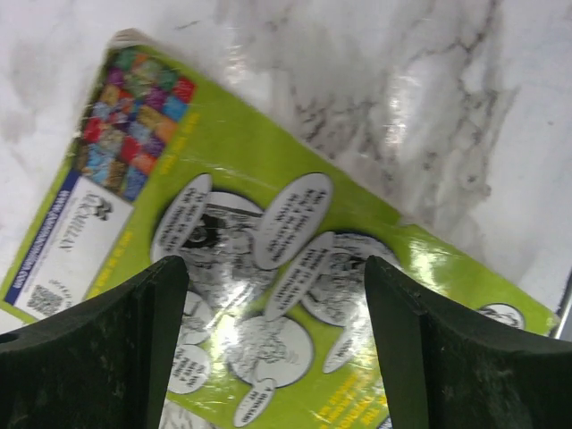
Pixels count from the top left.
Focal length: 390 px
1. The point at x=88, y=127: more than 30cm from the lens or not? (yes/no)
no
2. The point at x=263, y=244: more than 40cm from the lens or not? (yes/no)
no
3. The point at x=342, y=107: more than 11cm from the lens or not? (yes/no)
yes
